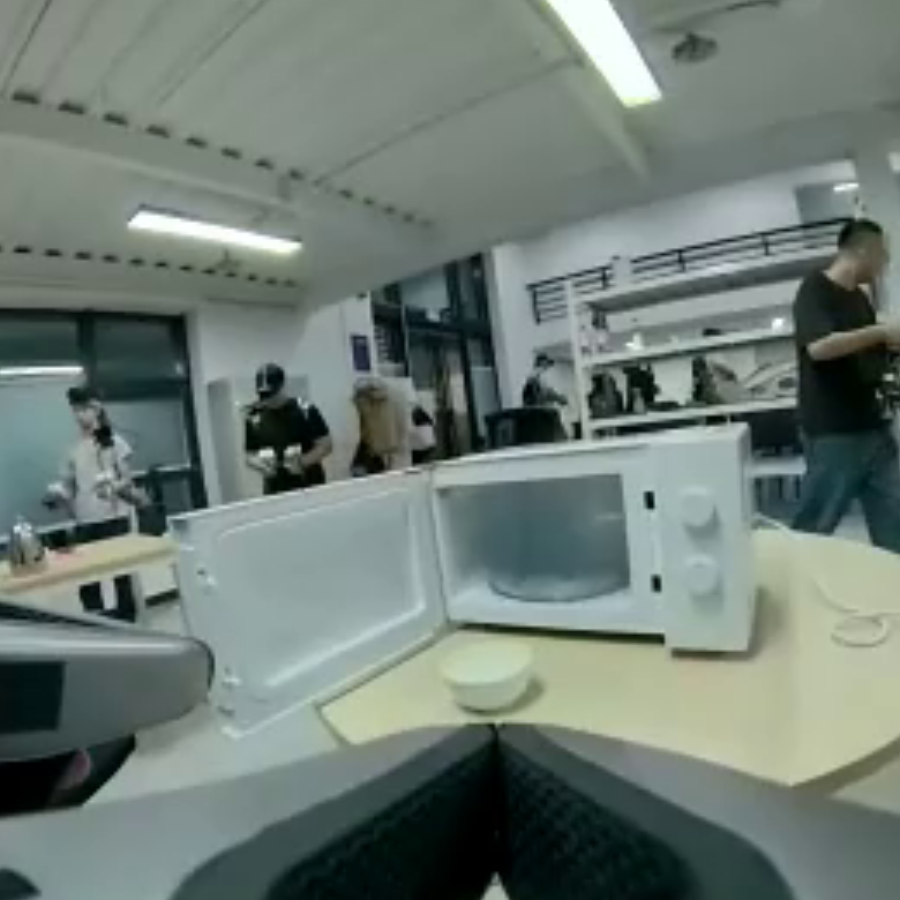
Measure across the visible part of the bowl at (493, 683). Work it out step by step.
True span ≈ 10.2 cm
Edges: (441, 675), (534, 675)
Apparent span = 534 - 441 = 93 px
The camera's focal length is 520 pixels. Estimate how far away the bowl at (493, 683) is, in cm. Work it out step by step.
Depth = focal length * true span / apparent span = 520 * 10.2 / 93 = 57.0 cm
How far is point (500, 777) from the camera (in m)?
0.099
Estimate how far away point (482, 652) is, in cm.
59.4
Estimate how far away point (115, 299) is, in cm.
362.3
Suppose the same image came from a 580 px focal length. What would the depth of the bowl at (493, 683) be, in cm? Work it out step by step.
Depth = focal length * true span / apparent span = 580 * 10.2 / 93 = 63.6 cm
